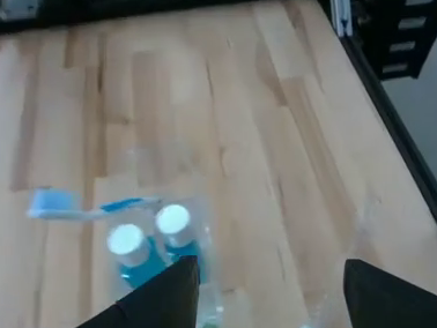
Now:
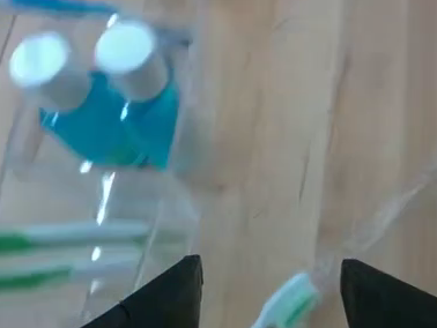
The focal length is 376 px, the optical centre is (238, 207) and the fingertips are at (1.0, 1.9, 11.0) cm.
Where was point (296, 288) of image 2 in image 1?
out of view
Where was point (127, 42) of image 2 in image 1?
[174, 215]
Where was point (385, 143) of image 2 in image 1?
[322, 225]
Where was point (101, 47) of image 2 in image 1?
[160, 223]
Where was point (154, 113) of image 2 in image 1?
[189, 251]
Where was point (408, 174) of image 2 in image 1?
[343, 241]
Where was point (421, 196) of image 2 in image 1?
[356, 251]
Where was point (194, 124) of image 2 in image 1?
[206, 251]
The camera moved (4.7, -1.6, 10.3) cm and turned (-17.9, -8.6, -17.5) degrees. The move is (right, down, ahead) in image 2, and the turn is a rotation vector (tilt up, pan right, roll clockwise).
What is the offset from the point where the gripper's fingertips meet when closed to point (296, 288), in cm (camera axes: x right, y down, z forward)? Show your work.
Match in image 1: out of view, so can't triangulate
Depth by eye ≈ 20.1 cm
Right of the camera = (x - centre x) × depth / focal length = (296 - 238) × 20.1 / 376 = 3.1 cm
Down from the camera = (y - centre y) × depth / focal length = (288 - 207) × 20.1 / 376 = 4.3 cm
From the fingertips = (right, down, depth) - fingertips = (3.1, 4.3, 20.1) - (1.0, 1.9, 11.0) = (2.1, 2.4, 9.1) cm
Would the fingertips close on that exact spot? no
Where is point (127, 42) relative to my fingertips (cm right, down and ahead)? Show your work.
Match in image 1: (174, 215)
Lens distortion: small
Without the rotation = (174, 215) rotated by (17.9, 8.6, 17.5) degrees = (248, 85)
Disparity in x = 248 - 127 = 121 px
Pixels from centre = 248 - 238 = 10 px
Depth = (focal length × move right - pixels from centre × move ahead) / disparity = (376 × 4.7 - 10 × 10.3) / 121 = (1767.2 - 103) / 121 = 1664.2 / 121 = 13.8 cm
Right of the camera = (x - centre x) × depth / focal length = (127 - 238) × 13.8 / 376 = -4.1 cm
Down from the camera = (y - centre y) × depth / focal length = (42 - 207) × 13.8 / 376 = -6.1 cm
From the fingertips = (right, down, depth) - fingertips = (-4.1, -6.1, 13.8) - (1.0, 1.9, 11.0) = (-5.1, -8.0, 2.8) cm
Would the fingertips close on that exact spot? no
